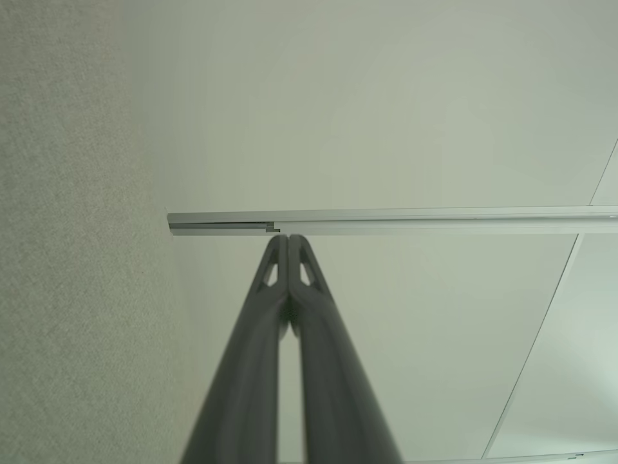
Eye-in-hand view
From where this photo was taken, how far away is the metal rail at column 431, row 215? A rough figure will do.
About 76cm from the camera.
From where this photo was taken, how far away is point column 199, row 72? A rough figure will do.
About 59cm from the camera.
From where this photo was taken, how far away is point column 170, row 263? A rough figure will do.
About 41cm from the camera.
